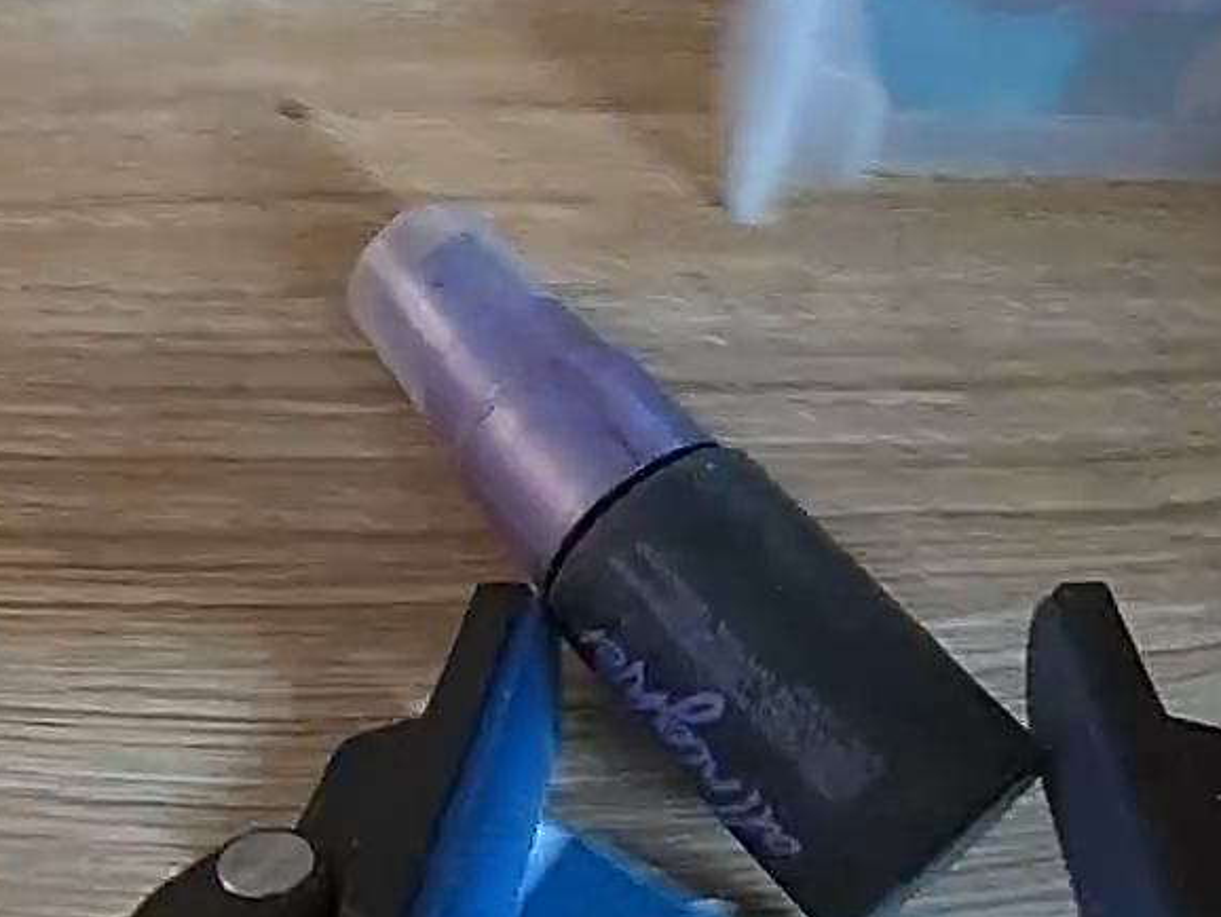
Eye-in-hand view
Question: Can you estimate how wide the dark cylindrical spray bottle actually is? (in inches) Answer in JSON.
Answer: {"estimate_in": 0.9}

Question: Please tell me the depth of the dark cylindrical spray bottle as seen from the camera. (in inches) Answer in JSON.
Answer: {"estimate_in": 4.0}

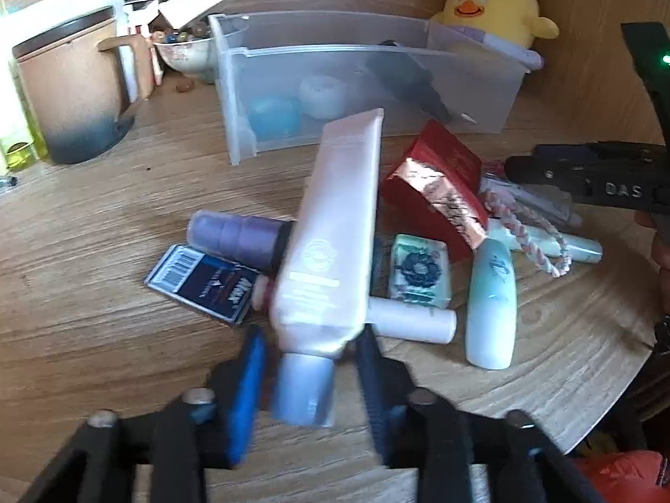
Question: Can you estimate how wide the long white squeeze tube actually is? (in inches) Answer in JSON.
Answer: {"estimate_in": 1.3}

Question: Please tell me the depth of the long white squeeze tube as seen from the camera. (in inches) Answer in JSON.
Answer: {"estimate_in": 4.4}

